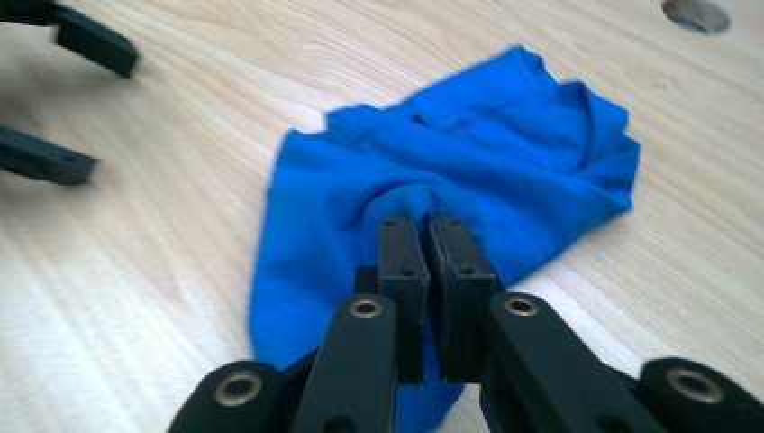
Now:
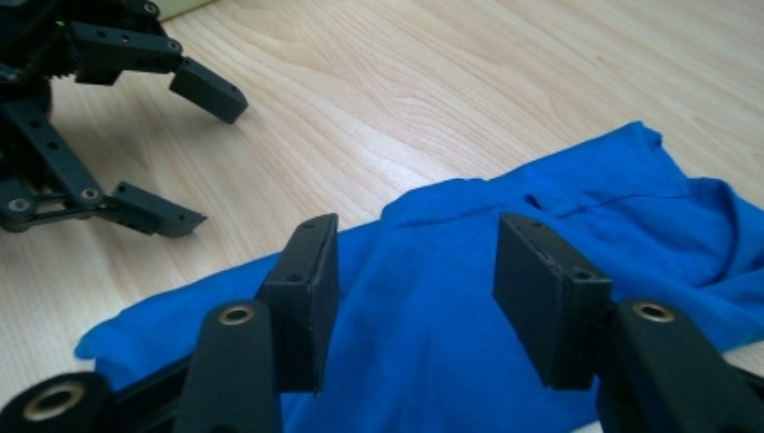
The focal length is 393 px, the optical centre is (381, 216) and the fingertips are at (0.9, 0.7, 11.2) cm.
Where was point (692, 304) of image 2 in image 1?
[561, 190]
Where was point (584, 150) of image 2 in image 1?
[469, 74]
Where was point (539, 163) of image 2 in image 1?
[431, 90]
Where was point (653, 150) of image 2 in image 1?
[531, 69]
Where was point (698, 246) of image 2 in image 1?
[563, 141]
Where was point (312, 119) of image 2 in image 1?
[212, 70]
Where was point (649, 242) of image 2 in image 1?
[522, 144]
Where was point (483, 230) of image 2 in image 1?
[376, 149]
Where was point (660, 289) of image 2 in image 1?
[533, 182]
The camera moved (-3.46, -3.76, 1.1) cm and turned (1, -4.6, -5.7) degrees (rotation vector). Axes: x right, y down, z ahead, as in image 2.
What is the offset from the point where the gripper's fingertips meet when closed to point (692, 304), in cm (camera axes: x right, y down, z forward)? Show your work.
Same point in image 1: (561, 190)
Lens distortion: small
Corrected for the turn = (561, 190) rotated by (-1, 4.6, 5.7) degrees = (602, 216)
Parallax in x = 602 − 692 = -90 px
Pixels from centre = 602 − 381 = 221 px
Depth = (focal length × move right − pixels from centre × move ahead) / parallax = (393 × (-3.46) − 221 × 1.1) / (-90) = (-1359.78 − 243.1) / (-90) = -1602.88 / (-90) = 17.8 cm
Right of the camera ≈ 14.3 cm
Down from the camera ≈ 4.0 cm
Offset = (right, down, depth) − fingertips = (14.3, 4.0, 17.8) − (0.9, 0.7, 11.2) = (13.4, 3.3, 6.6) cm
Is that point where the fingertips would close? no
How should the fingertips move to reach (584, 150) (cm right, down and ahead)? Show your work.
Same point in image 1: (469, 74)
Lens distortion: small
Corrected for the turn = (469, 74) rotated by (-1, 4.6, 5.7) degrees = (516, 90)
Parallax in x = 516 − 584 = -68 px
Pixels from centre = 516 − 381 = 135 px
Depth = (focal length × move right − pixels from centre × move ahead) / parallax = (393 × (-3.46) − 135 × 1.1) / (-68) = (-1359.78 − 148.5) / (-68) = -1508.28 / (-68) = 22.2 cm
Right of the camera = (x − centre x) × depth / focal length = (584 − 381) × 22.2 / 393 = 11.5 cm
Down from the camera = (y − centre y) × depth / focal length = (150 − 216) × 22.2 / 393 = -3.7 cm
Offset = (right, down, depth) − fingertips = (11.5, -3.7, 22.2) − (0.9, 0.7, 11.2) = (10.6, -4.4, 11.0) cm
Is that point where the fingertips would close? no
